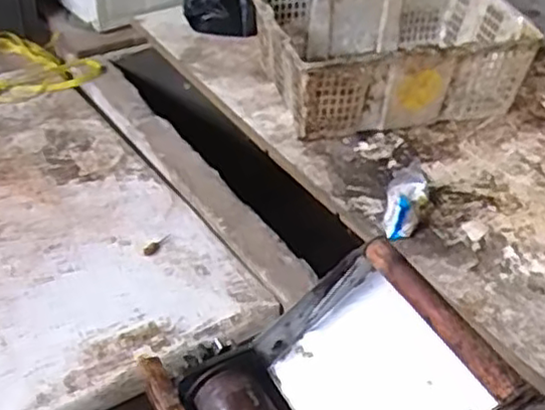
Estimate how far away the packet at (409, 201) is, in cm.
105.9
